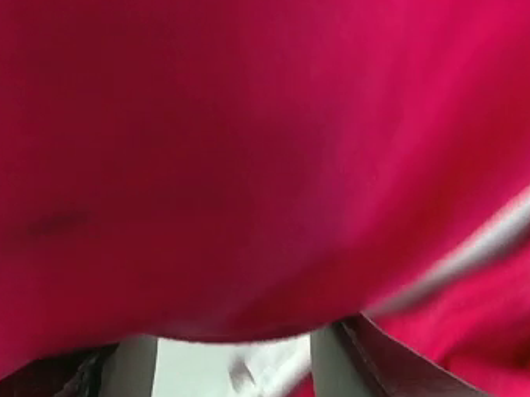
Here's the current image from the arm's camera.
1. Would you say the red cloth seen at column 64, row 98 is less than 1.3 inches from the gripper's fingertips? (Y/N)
N.
